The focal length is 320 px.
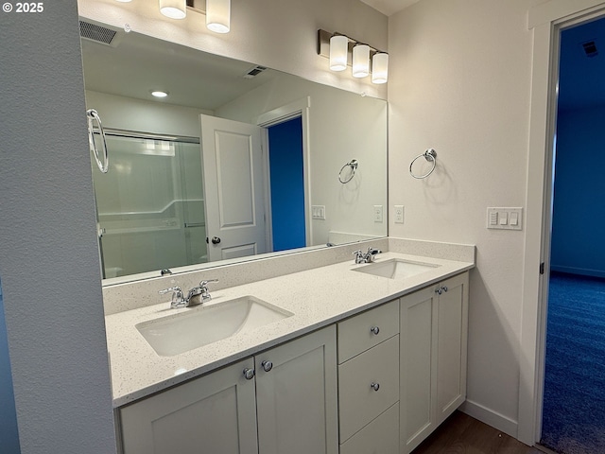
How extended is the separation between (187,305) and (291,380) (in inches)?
20.1

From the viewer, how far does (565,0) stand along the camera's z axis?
1475 millimetres

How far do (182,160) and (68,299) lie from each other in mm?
1035

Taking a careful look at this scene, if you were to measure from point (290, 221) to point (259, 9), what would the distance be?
1092 mm

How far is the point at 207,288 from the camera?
4.69 ft

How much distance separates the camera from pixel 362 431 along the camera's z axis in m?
1.32

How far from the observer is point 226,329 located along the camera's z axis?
1.32 meters

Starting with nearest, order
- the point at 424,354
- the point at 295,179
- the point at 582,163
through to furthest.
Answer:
the point at 424,354 → the point at 295,179 → the point at 582,163

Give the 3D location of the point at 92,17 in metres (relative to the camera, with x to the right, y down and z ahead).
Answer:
(-0.74, -0.74, 1.15)

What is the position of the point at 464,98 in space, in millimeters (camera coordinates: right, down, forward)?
(927, -733, 1855)

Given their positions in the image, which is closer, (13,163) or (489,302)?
(13,163)

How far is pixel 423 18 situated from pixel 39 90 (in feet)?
7.15

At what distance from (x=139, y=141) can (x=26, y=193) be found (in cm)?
94

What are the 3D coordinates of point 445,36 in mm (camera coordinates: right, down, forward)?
(845, -1123, 1913)

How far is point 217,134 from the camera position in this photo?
5.19 ft

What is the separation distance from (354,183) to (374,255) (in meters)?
0.51

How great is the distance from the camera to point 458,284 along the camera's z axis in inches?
70.8

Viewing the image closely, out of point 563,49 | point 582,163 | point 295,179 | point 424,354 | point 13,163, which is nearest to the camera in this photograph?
point 13,163

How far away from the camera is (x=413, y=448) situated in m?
1.57

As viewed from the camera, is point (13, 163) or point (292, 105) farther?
point (292, 105)

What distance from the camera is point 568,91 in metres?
3.82

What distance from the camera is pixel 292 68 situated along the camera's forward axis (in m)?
1.74

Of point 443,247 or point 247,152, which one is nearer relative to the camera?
point 247,152
